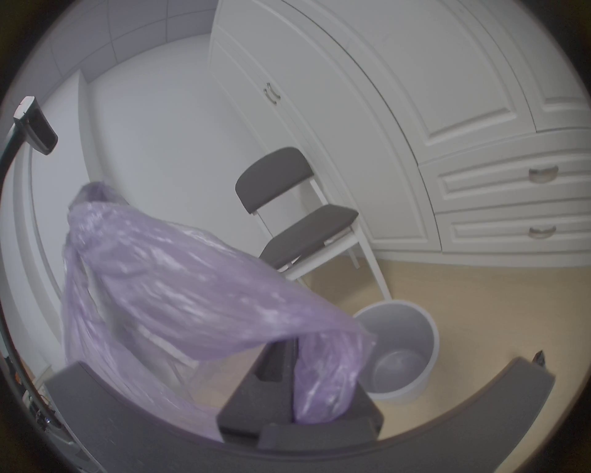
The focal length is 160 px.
**Question:** Which is closer: point (281, 215), point (336, 163)? Tell me briefly.
**Answer:** Closer: point (336, 163)

**Question:** Determine the distance from point (336, 163) to point (226, 196). Tell me briefly.
**Answer:** Roughly 770 mm in a straight line.

**Question:** What distance separates point (226, 196) from the camera? Tell me briefly.
**Answer:** About 1047 mm.

**Question:** Checking: how far is point (398, 194) from my camera right now? Tell me briefly.
**Answer:** 535 mm from the camera.

**Question:** How far do you reckon point (281, 215) is from point (342, 217)? Tell me briefly.
**Answer:** About 832 mm apart.

**Question:** what is distance of point (257, 238) to the camera
Answer in a sentence.
**Answer:** I'd estimate 1166 mm.

